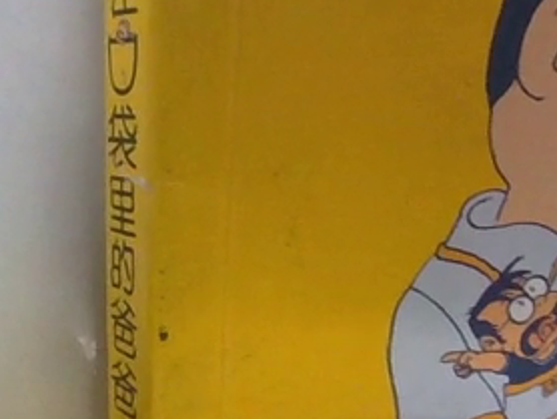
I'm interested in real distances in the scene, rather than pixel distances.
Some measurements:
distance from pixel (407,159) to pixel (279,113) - 1.7 centimetres.
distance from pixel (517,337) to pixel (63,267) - 5.8 centimetres.
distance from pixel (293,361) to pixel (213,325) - 1.1 centimetres.
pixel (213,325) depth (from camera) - 8.5 centimetres.
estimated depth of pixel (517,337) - 10.3 centimetres.
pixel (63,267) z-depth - 9.2 centimetres.
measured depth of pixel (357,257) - 8.9 centimetres.
